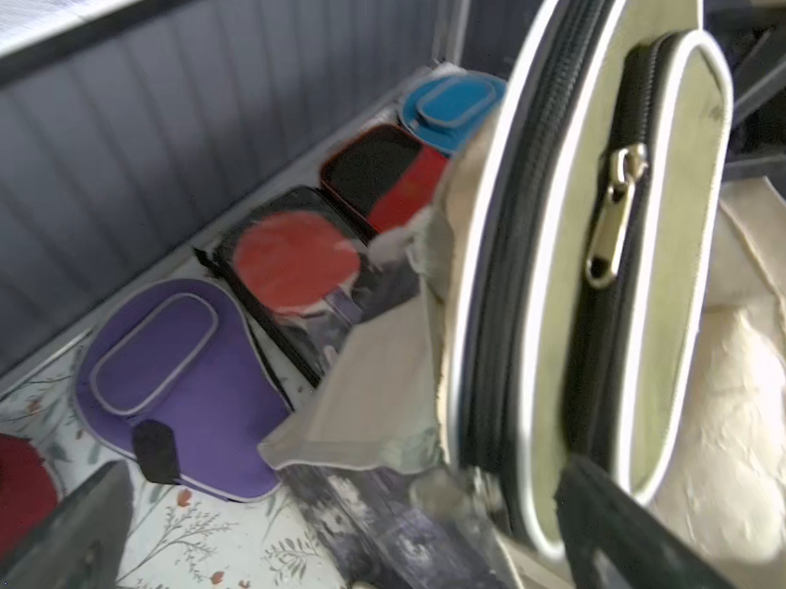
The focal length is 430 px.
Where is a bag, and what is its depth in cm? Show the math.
Pixel: (181, 400)
Endpoints: (77, 366), (286, 401)
Span in pixels = sqrt((286 - 77)^2 + (401 - 366)^2) = 212 px
Real span: about 24.2 cm
Depth = focal length * real span / span in pixels = 430 * 24.2 / 212 = 49.1 cm
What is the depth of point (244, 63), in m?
0.56
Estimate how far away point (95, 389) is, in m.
0.47
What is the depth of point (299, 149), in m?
0.72
